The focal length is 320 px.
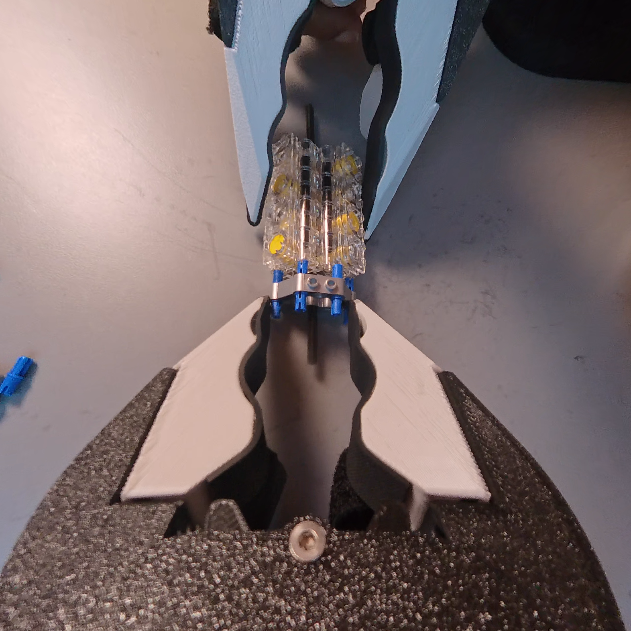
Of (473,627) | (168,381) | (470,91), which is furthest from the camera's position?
(470,91)

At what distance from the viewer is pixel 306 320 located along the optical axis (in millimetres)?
163

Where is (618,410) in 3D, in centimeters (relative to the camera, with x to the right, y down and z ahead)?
(17.6, 5.6, 18.6)

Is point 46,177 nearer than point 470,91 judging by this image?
Yes

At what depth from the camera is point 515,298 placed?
194 mm

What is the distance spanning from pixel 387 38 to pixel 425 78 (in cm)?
2.1

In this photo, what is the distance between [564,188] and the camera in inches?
9.03

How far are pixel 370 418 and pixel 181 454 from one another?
0.044 metres

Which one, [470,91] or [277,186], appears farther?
[470,91]

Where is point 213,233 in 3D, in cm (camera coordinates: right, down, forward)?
(-5.2, -4.0, 16.6)

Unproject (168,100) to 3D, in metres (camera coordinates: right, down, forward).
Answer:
(-0.080, -0.115, 0.183)

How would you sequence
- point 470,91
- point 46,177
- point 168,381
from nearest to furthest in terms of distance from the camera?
point 168,381, point 46,177, point 470,91

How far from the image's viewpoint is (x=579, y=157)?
0.241 metres

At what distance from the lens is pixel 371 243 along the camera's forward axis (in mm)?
184

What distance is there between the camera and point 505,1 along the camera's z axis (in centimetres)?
24.7

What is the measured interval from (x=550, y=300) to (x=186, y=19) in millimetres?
273

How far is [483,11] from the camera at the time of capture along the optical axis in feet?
0.436

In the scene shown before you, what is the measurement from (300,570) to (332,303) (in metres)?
0.106

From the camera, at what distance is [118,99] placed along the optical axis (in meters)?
0.176

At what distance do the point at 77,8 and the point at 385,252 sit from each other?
214 mm

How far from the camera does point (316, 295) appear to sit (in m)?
0.144

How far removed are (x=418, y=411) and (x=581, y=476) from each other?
16.0 cm

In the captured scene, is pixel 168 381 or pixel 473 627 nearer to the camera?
pixel 473 627
